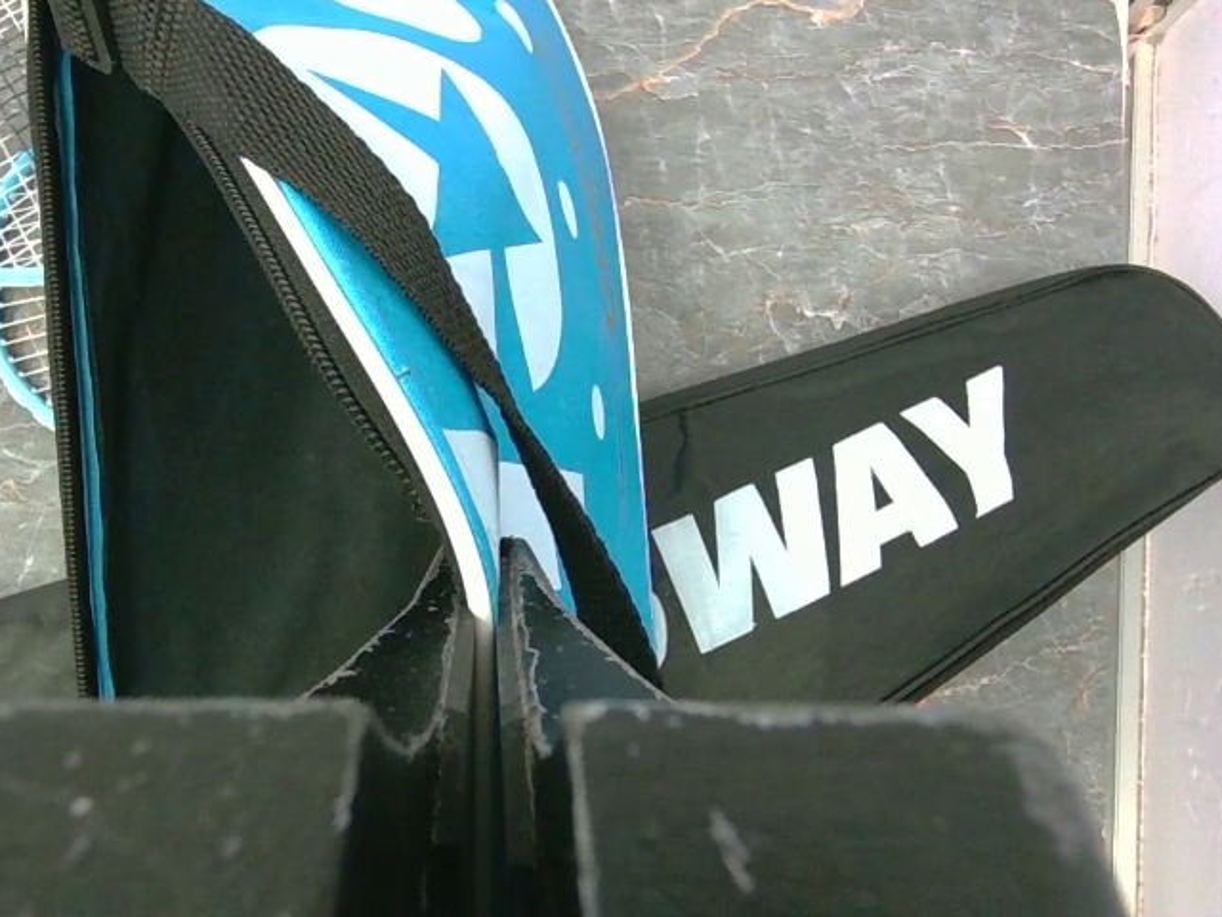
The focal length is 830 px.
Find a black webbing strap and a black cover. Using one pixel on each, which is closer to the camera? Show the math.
Black webbing strap: at (189, 56), depth ≈ 12.5 cm
Black cover: at (797, 463), depth ≈ 31.0 cm
Depths: 12.5 < 31.0
Closer: black webbing strap
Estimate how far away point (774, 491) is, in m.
0.306
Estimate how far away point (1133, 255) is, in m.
0.382
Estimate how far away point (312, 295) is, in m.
0.121
